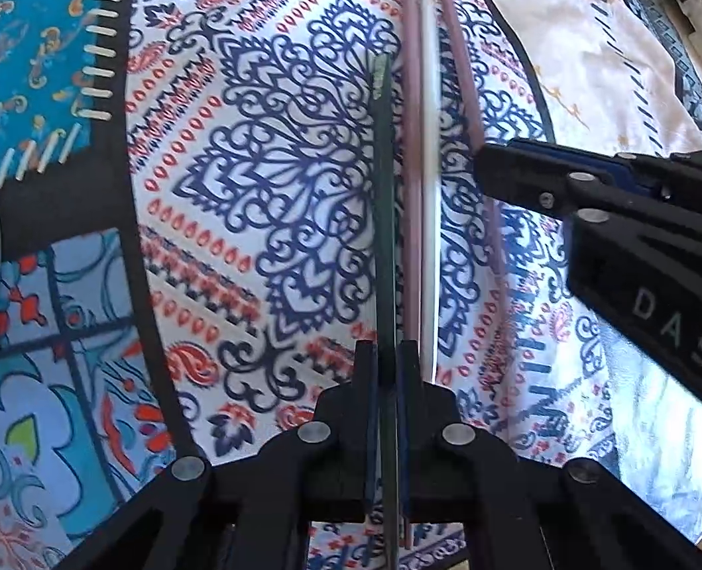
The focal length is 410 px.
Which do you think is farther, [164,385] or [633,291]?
[164,385]

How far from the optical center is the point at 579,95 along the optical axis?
6.61 inches

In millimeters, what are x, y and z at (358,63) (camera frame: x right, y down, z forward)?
(1, -85, 140)

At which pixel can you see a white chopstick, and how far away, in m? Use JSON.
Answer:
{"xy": [429, 91], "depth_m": 0.142}

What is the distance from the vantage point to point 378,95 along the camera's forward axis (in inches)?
5.53

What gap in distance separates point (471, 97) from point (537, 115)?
37 mm

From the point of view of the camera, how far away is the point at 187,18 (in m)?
0.12

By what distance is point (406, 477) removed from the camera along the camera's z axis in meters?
0.07

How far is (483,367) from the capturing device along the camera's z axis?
0.464 ft

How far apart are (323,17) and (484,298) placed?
0.421 ft

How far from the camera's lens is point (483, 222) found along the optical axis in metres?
0.15

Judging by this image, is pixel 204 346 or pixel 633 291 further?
pixel 204 346

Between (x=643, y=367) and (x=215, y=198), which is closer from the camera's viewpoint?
(x=215, y=198)

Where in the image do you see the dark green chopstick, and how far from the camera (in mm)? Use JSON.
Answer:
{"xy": [384, 196], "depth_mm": 136}

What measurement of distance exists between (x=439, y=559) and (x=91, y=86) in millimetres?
219

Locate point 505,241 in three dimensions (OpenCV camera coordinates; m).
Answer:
(0.059, -0.016, 0.147)

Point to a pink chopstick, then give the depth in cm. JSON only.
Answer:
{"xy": [409, 124], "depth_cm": 14.1}

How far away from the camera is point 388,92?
0.464ft

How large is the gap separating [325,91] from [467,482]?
0.13 metres

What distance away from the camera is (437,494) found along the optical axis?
0.07 m
